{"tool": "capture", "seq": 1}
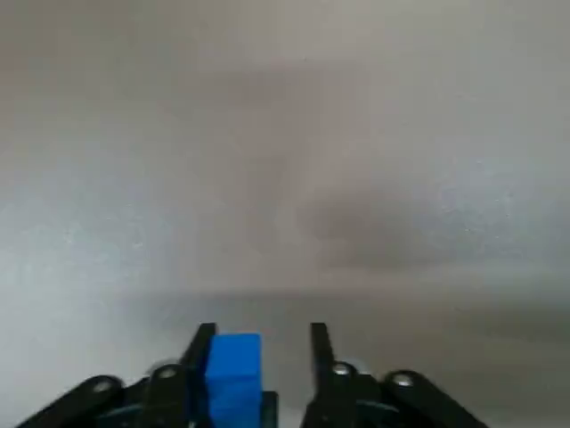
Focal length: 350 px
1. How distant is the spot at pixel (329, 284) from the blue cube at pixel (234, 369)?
Roughly 3.6in
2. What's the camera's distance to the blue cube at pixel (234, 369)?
Roughly 4.6in
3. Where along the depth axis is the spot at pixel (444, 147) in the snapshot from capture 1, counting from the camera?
Roughly 6.4in
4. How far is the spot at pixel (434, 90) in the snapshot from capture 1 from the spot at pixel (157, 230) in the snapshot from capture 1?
Roughly 6.3in
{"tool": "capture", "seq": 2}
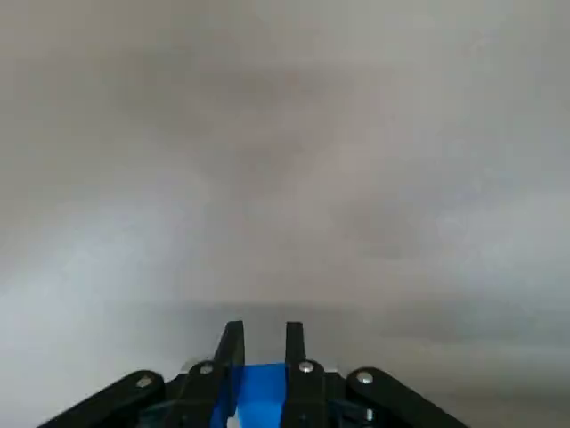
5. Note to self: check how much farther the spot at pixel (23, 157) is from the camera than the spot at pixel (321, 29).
Roughly 1.8in
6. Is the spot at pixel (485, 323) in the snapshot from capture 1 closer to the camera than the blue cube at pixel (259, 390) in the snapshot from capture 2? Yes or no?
No
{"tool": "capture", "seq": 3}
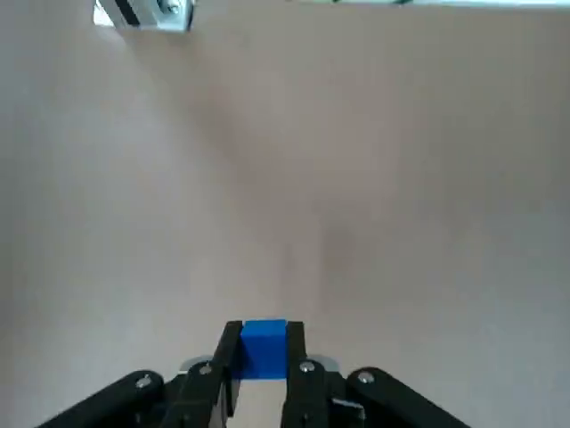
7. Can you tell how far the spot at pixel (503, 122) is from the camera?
Roughly 10.6in
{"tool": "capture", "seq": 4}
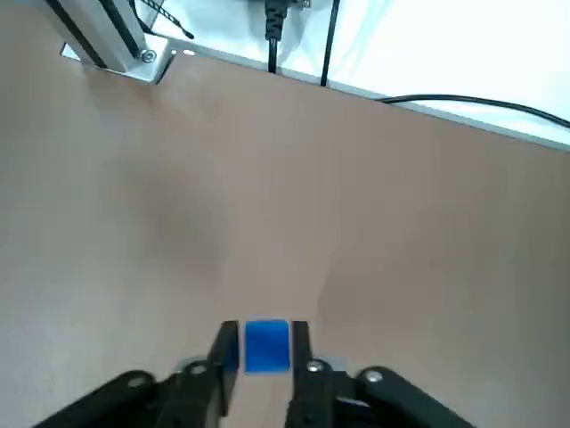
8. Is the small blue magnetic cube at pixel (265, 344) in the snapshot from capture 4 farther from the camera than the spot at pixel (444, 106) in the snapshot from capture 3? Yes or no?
No
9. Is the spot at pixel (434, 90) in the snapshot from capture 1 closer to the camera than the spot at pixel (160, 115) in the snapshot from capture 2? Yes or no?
Yes
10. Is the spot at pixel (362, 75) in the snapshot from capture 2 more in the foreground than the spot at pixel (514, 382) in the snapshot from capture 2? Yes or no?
Yes
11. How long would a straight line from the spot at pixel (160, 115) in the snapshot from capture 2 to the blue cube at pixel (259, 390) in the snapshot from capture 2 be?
Roughly 5.7in
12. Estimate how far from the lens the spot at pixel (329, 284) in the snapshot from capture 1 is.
Roughly 7.8in
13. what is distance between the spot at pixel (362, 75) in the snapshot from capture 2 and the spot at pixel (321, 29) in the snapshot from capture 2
Roughly 1.1in
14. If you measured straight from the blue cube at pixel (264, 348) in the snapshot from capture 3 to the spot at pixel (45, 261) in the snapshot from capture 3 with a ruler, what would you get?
Roughly 8.0in
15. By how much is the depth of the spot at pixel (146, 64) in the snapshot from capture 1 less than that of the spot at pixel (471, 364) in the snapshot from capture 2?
1.9in
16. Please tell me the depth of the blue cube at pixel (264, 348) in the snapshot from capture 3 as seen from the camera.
Roughly 5.2in
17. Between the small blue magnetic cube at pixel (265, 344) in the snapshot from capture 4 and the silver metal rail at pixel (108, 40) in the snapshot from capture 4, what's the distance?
Roughly 8.8in
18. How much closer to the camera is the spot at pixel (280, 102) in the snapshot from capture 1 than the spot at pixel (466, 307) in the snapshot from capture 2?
1.4in
